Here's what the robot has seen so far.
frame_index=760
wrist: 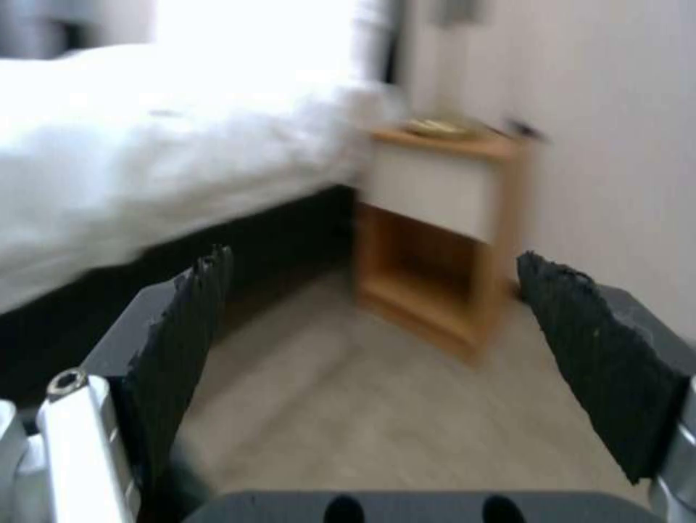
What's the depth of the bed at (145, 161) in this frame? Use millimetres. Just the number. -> 614
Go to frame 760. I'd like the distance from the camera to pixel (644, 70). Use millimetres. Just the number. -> 914
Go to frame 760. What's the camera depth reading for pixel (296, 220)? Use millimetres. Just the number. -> 1023
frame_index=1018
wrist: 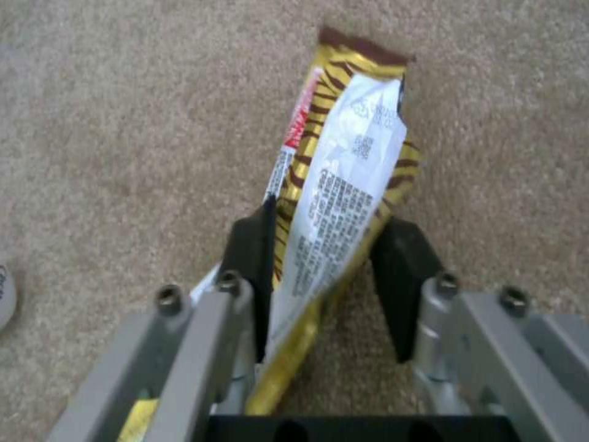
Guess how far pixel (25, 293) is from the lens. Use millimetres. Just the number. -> 180
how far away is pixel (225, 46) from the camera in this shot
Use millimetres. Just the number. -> 221
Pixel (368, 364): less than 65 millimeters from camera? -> no
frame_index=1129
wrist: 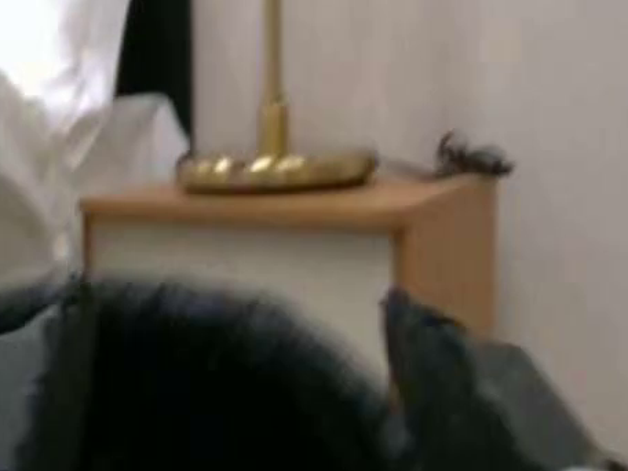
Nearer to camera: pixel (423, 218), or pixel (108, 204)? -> pixel (423, 218)
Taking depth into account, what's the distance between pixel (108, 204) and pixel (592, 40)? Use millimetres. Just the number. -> 600
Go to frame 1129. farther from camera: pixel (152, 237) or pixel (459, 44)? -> pixel (459, 44)
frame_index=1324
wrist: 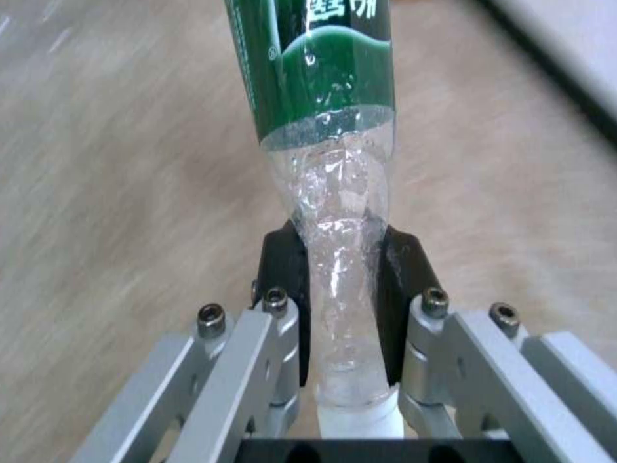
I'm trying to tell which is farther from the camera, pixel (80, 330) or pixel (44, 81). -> pixel (44, 81)
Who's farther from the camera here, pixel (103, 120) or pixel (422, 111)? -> pixel (422, 111)
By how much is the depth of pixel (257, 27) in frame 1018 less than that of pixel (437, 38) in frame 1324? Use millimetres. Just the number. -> 331
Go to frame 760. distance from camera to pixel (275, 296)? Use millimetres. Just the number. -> 1237
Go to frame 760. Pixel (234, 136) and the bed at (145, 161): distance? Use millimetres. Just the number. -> 195
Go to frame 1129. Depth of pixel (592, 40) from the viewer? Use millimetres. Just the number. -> 904
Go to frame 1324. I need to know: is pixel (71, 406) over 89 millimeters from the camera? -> yes
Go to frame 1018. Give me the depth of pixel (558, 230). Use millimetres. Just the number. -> 138
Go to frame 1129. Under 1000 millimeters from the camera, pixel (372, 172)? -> yes
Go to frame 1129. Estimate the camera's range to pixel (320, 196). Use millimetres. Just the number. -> 686
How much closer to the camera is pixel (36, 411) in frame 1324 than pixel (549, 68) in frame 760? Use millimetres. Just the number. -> 859
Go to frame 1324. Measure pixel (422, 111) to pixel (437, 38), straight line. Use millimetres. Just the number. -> 178
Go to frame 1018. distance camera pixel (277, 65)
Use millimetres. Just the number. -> 205
